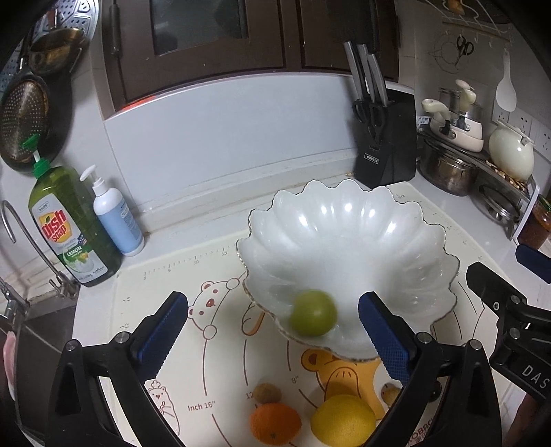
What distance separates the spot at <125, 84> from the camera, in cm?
25.6 centimeters, roughly.
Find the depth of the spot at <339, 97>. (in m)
I'd estimate 0.381 meters.
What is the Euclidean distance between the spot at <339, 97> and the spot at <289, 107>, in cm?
About 12.4 centimeters apart.
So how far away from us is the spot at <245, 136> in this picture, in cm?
Maybe 37.4 centimeters.
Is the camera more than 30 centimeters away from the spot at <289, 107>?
yes
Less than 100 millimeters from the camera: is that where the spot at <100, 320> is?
no
